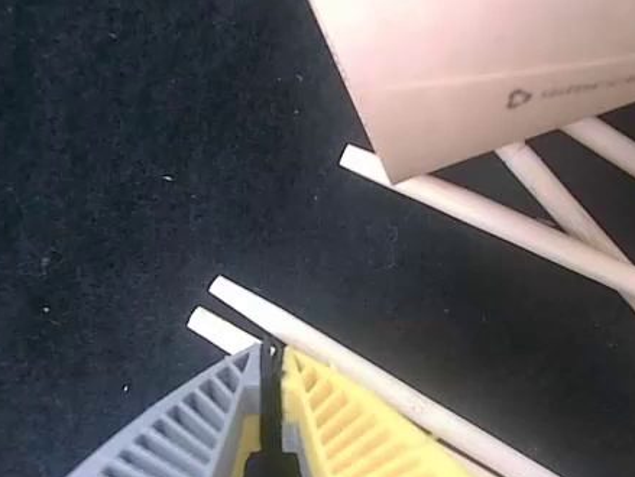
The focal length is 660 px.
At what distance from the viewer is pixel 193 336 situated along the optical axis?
0.439ft

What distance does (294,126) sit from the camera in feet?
0.45

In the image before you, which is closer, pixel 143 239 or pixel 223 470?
pixel 223 470

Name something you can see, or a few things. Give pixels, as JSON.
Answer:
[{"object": "cup", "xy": [540, 28]}]

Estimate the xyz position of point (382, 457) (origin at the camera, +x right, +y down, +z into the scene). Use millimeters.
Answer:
(10, 33, 96)

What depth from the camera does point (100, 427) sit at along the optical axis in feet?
0.44

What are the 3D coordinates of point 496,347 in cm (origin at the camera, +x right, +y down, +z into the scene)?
(3.7, 2.2, 13.3)

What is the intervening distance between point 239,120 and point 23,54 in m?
0.05

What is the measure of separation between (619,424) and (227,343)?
0.08m

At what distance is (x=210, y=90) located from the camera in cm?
13.9

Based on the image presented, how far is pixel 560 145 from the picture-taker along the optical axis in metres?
0.14

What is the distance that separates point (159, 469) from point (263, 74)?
83 millimetres

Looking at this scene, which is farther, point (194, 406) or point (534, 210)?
point (534, 210)

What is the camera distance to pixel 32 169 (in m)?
0.14

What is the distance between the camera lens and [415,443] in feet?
0.33

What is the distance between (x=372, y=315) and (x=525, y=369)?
1.31 inches

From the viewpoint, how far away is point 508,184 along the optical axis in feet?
0.45
